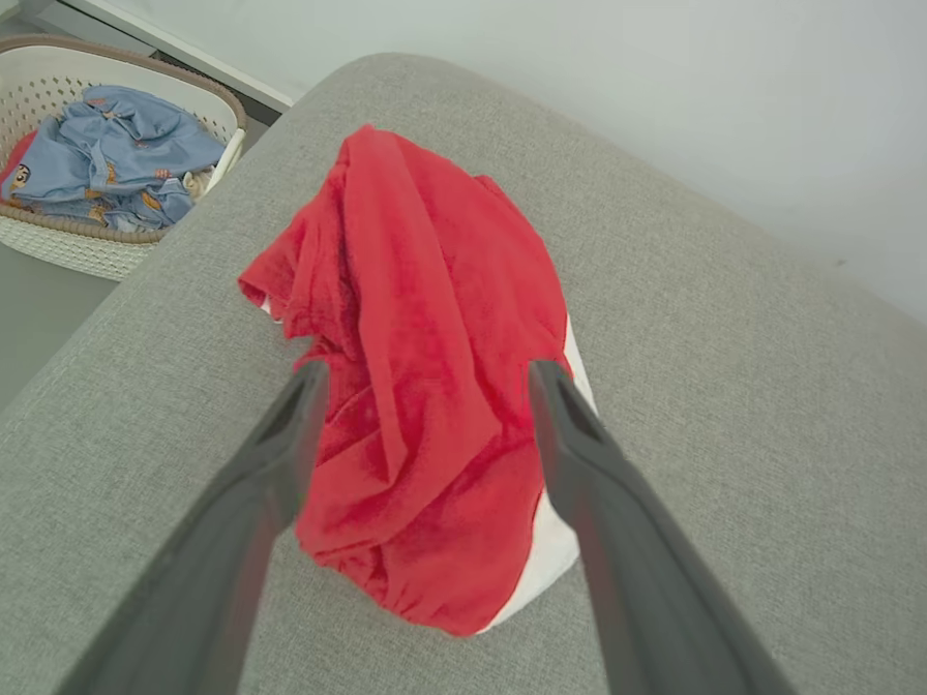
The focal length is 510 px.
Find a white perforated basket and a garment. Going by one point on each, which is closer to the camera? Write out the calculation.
White perforated basket: at (68, 249), depth ≈ 50.1 cm
Garment: at (424, 376), depth ≈ 19.5 cm
Compare the depths: 19.5 < 50.1
Closer to the camera: garment
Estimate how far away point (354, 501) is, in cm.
17.7
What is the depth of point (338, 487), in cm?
17.7
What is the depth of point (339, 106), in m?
0.348
